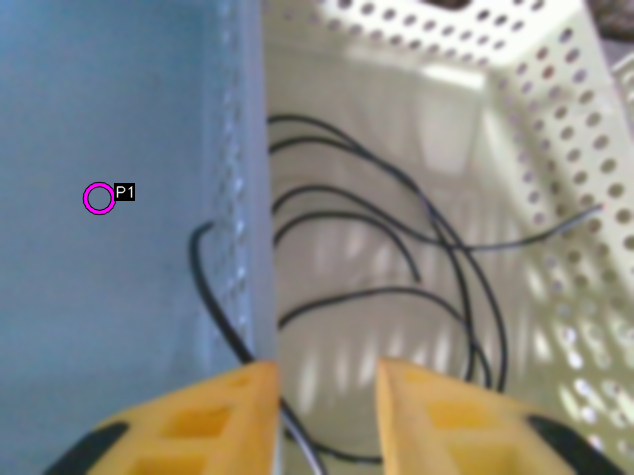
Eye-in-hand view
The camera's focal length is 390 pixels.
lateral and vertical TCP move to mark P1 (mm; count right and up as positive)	-101, +13
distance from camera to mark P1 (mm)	172
